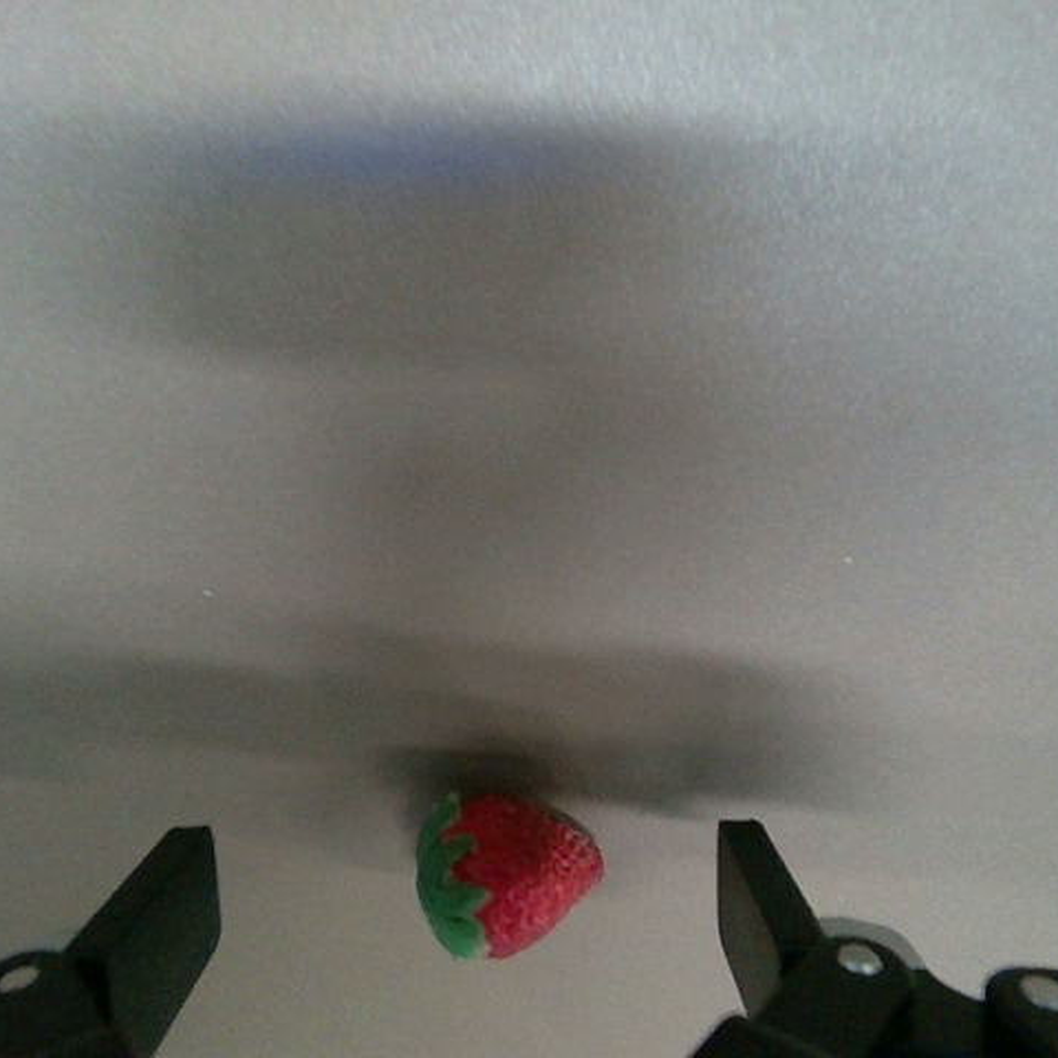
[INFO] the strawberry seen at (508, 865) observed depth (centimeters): 15.7
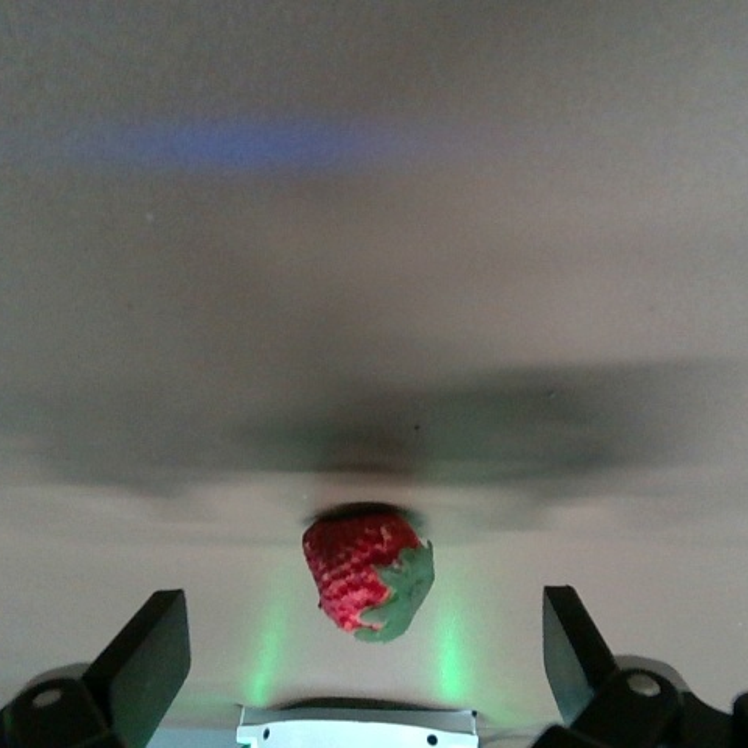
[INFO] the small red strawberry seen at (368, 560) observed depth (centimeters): 15.0
